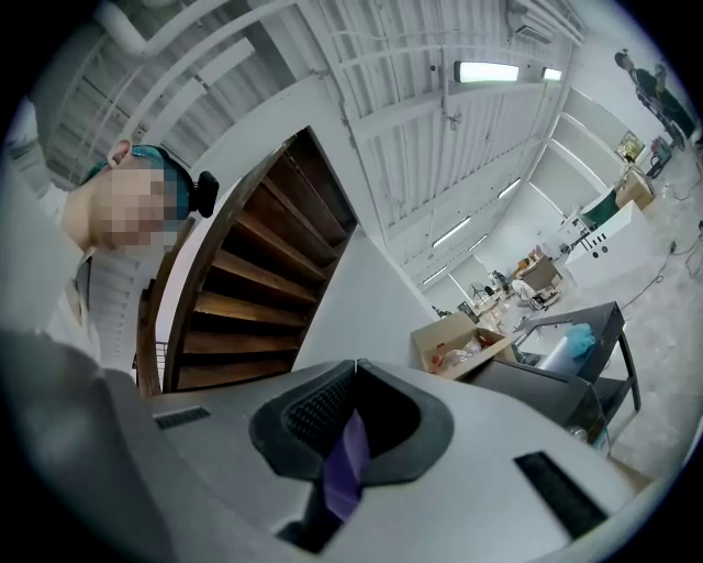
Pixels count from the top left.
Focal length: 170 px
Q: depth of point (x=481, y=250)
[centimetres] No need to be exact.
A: Relative to the camera, point (x=481, y=250) sits at a depth of 445 cm.
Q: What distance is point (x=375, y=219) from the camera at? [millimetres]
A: The distance from the camera to point (x=375, y=219) is 1869 mm.
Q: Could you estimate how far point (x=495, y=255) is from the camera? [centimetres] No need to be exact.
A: Seen from the camera, point (x=495, y=255) lies at a depth of 400 cm.
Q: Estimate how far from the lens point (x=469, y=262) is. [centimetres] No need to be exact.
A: In camera coordinates, point (x=469, y=262) has a depth of 450 cm.
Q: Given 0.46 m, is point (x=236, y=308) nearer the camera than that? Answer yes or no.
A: No
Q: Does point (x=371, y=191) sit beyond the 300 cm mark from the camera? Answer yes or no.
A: No
